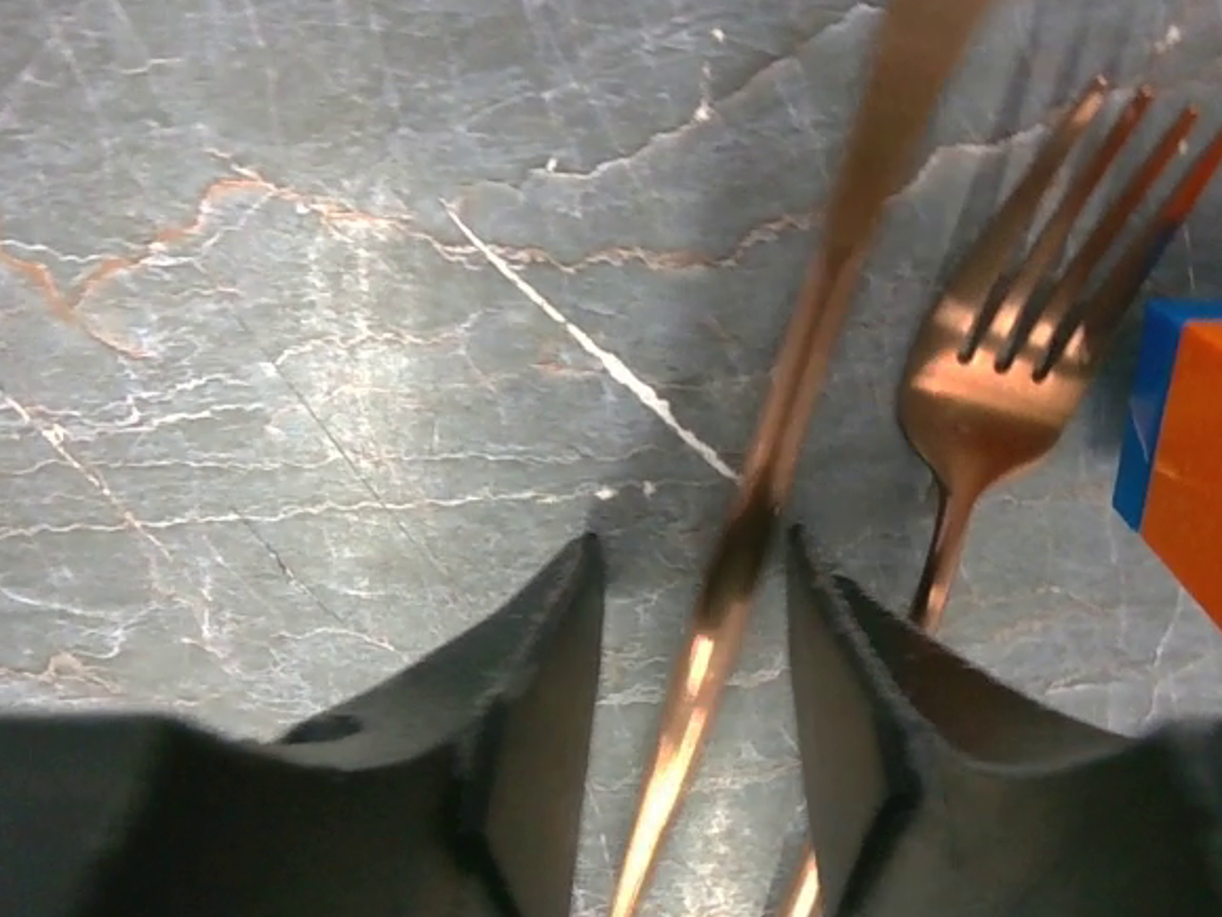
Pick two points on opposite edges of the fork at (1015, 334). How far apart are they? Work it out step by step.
Physical size ≈ 2.6 cm
Endpoints: (945, 293), (1090, 379)
Size in the image = √((1090 - 945)² + (379 - 293)²) = 169 px
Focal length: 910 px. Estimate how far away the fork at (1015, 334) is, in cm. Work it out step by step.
Distance from the camera = focal length · physical size / size in the image = 910 · 2.6 / 169 = 14.0 cm
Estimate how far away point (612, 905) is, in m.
0.18
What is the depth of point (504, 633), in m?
0.10
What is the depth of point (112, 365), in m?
0.14
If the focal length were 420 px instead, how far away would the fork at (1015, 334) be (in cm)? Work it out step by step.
Distance from the camera = focal length · physical size / size in the image = 420 · 2.6 / 169 = 6.5 cm
